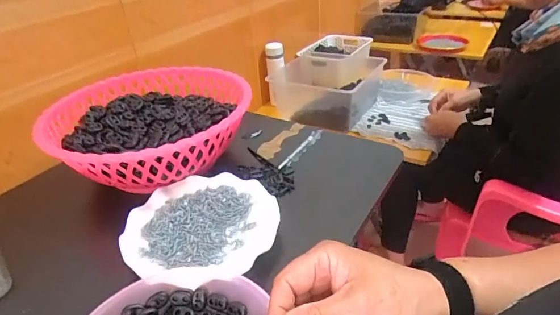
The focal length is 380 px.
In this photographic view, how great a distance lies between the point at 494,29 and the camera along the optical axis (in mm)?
1838

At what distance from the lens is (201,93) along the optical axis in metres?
0.682

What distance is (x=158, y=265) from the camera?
41.8 centimetres

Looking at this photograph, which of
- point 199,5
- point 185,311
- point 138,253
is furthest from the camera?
point 199,5

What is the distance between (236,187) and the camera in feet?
1.676

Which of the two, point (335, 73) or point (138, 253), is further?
point (335, 73)

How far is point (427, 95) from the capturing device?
1.308m

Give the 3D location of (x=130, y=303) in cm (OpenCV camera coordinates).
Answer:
(-14.4, 14.0, 36.2)

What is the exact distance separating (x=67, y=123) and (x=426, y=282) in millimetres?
541

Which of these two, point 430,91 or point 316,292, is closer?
point 316,292

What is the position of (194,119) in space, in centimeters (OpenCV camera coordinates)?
(-12.3, -5.5, 54.3)

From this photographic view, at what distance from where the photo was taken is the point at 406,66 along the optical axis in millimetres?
1790

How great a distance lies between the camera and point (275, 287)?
0.900 ft

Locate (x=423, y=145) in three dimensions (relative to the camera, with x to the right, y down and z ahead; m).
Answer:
(0.394, -0.033, 1.029)

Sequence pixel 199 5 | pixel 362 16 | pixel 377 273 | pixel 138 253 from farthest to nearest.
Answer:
pixel 362 16 → pixel 199 5 → pixel 138 253 → pixel 377 273

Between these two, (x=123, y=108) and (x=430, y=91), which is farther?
(x=430, y=91)

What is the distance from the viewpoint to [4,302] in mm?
392

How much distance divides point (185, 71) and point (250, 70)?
1.702 feet

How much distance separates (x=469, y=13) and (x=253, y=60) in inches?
65.19

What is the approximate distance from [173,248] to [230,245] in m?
0.066

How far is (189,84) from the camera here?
67.8 cm

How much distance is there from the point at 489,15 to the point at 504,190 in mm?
1710

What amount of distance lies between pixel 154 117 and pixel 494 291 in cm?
47.1
